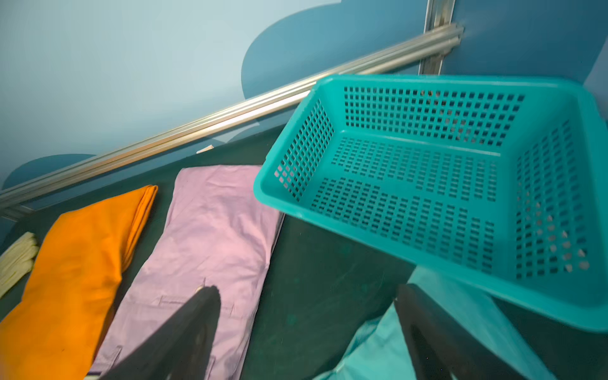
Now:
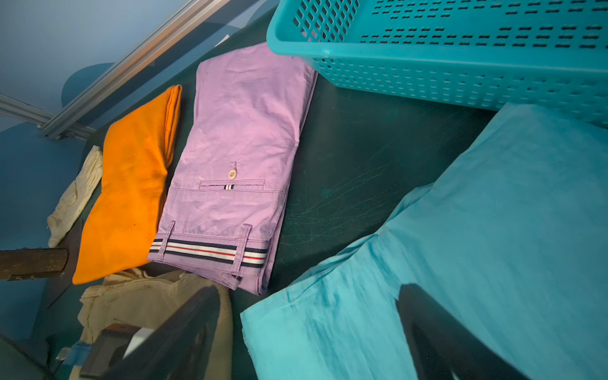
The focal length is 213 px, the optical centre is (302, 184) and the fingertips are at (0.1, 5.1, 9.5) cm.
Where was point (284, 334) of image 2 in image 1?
out of view
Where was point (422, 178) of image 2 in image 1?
[371, 310]
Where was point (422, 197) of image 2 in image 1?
[371, 336]
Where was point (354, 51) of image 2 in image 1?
[320, 220]
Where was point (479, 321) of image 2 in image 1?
out of view
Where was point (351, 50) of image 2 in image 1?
[318, 219]
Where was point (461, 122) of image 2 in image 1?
[395, 265]
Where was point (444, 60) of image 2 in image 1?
[377, 244]
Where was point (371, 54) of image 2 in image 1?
[331, 225]
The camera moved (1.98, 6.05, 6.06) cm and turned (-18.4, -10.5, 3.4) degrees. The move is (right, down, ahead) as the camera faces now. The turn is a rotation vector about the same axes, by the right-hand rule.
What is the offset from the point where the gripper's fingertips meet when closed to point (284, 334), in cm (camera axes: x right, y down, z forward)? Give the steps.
In image 1: out of view, so can't triangulate
Depth ~ 21.5 cm
Right of the camera ~ -1.8 cm
Down from the camera ~ 14.2 cm
Offset = (right, down, depth) - fingertips = (-1.8, 14.2, 21.5) - (0.1, 5.1, 9.5) = (-1.9, 9.1, 12.0) cm
Would the fingertips close on that exact spot? no
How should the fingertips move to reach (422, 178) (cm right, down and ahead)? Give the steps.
In image 1: (371, 310)
Lens distortion: small, but non-square pixels can throw off triangulation
Depth ~ 22.5 cm
Right of the camera = (x - centre x) * depth / focal length = (422 - 302) * 22.5 / 213 = 12.7 cm
Down from the camera = (y - centre y) * depth / focal length = (178 - 184) * 22.5 / 213 = -0.6 cm
Offset = (right, down, depth) - fingertips = (12.7, -0.6, 22.5) - (0.1, 5.1, 9.5) = (12.6, -5.7, 13.0) cm
Would the fingertips close on that exact spot? no
